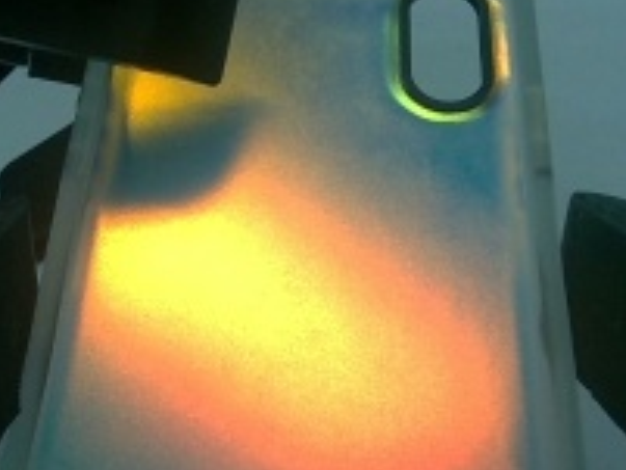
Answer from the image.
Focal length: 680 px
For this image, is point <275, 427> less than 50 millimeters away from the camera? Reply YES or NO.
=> NO
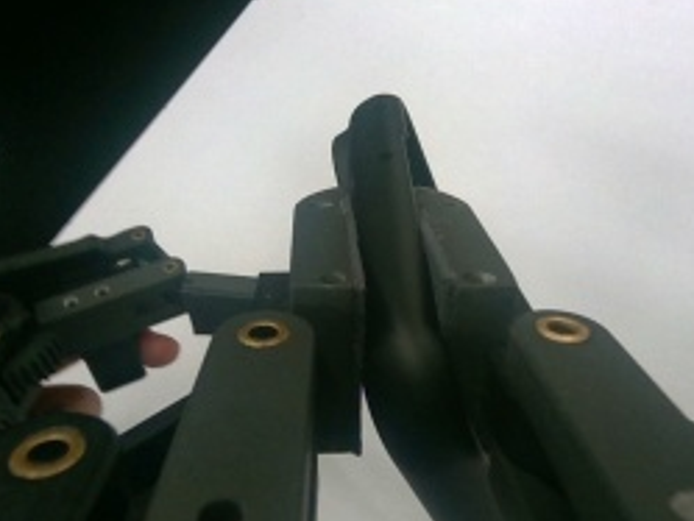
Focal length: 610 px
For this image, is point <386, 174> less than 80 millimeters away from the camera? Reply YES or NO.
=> NO
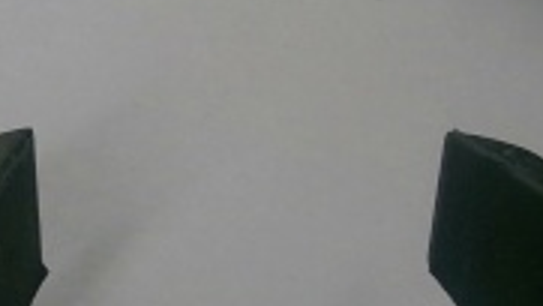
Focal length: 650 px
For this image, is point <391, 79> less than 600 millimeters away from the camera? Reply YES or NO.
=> YES
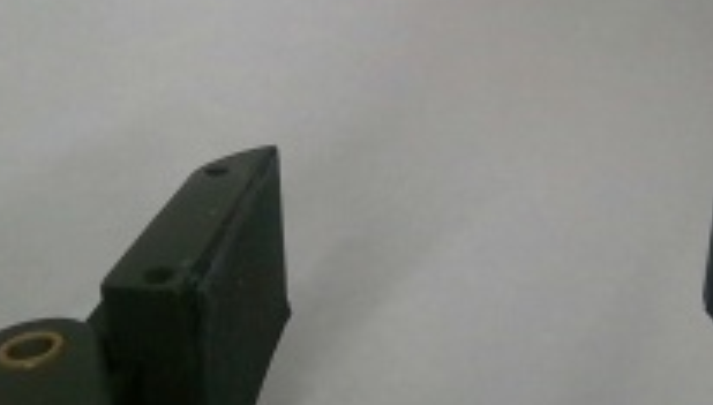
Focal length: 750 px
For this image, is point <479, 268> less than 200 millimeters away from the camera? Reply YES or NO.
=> YES
